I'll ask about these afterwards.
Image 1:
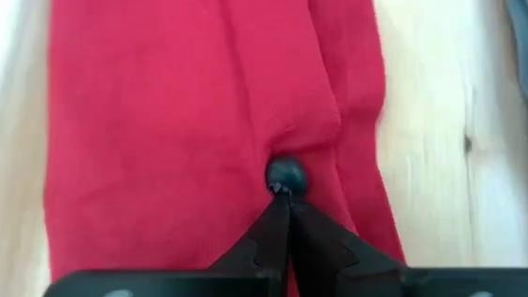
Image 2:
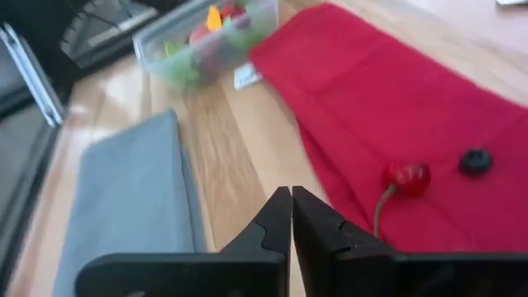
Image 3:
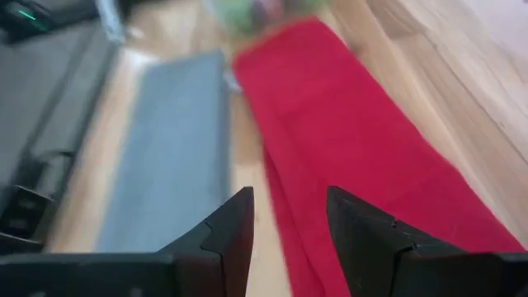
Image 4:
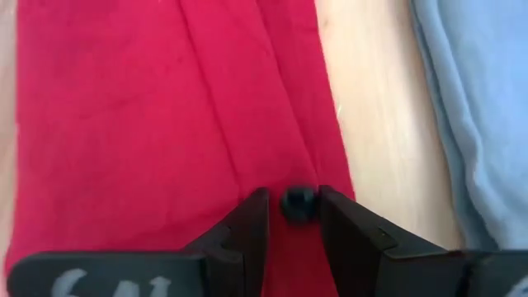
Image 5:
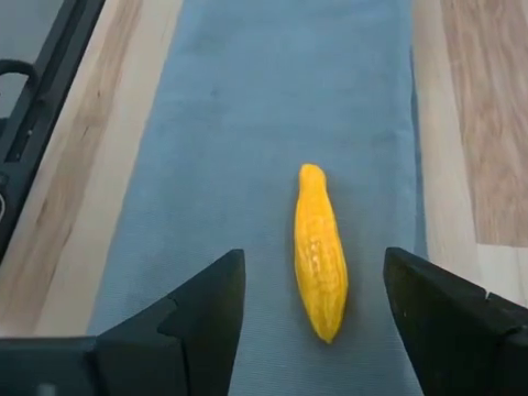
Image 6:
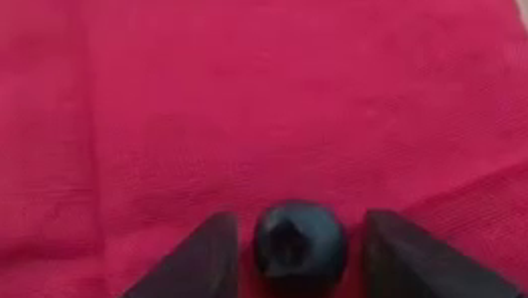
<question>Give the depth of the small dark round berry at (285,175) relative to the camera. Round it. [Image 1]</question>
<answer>Approximately 4in</answer>
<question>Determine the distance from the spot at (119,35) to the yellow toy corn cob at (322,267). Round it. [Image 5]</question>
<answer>Approximately 6in</answer>
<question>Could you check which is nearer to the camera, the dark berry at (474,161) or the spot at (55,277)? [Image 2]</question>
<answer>The dark berry at (474,161)</answer>
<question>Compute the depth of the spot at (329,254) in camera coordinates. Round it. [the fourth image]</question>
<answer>Approximately 4in</answer>
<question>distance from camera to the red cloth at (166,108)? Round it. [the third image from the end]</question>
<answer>Approximately 5in</answer>
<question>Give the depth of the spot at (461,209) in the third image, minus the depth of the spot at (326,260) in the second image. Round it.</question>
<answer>4in</answer>
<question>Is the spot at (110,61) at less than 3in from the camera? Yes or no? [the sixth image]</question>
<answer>No</answer>
